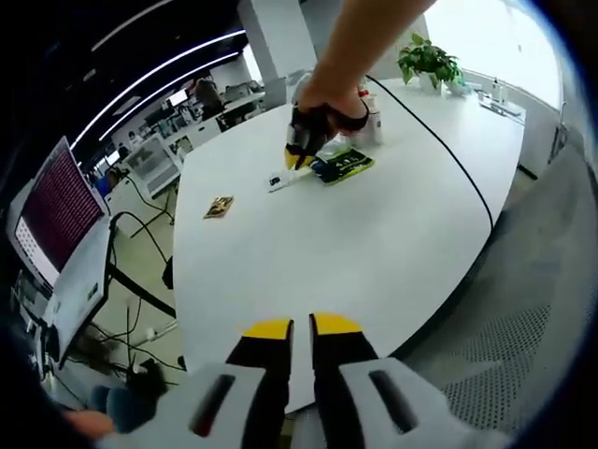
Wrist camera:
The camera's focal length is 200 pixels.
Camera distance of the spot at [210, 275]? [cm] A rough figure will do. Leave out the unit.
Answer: 28
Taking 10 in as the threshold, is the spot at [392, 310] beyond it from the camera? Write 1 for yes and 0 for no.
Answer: 0
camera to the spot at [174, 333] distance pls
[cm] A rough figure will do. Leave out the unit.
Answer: 97
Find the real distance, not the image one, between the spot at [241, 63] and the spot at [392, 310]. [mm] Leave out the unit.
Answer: 6097
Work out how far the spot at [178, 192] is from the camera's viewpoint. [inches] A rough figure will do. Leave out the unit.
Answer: 22
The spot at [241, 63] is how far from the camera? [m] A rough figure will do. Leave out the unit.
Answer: 3.87
